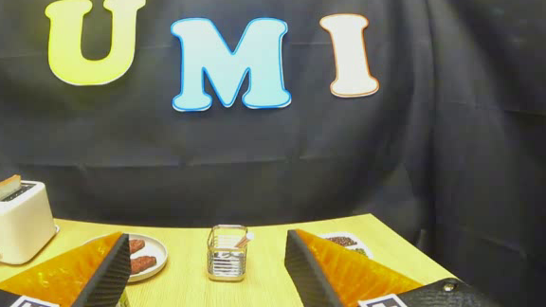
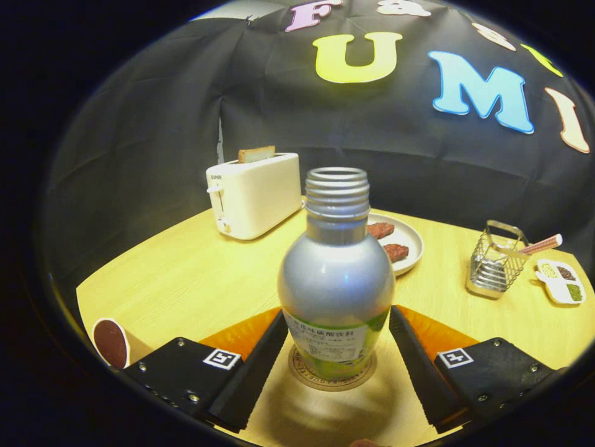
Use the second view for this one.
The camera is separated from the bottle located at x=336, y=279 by 8.1 cm.
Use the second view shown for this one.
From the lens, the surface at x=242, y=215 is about 40.4 cm away.
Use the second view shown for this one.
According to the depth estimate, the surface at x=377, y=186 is 58.8 cm from the camera.
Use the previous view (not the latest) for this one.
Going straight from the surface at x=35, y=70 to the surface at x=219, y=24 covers 62.4 cm.
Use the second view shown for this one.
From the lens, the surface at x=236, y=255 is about 38.7 cm away.
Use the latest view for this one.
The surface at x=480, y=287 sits 18.8 cm from the camera.
